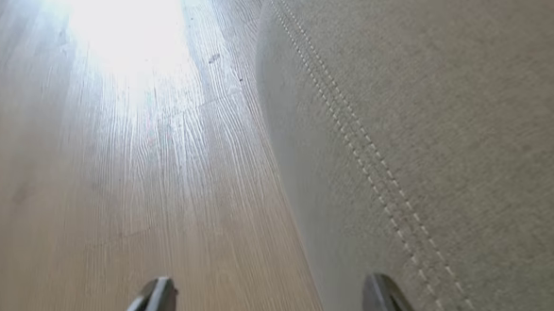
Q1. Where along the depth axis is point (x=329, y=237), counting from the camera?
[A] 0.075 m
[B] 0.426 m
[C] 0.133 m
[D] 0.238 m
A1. [D] 0.238 m

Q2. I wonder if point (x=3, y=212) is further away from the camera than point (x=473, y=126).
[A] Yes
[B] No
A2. [A] Yes

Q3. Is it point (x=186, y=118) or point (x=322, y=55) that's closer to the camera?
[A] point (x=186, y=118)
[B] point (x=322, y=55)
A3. [B] point (x=322, y=55)

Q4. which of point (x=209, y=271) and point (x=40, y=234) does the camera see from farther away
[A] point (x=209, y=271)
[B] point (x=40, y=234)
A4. [B] point (x=40, y=234)

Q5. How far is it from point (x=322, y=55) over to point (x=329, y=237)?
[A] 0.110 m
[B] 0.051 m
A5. [A] 0.110 m

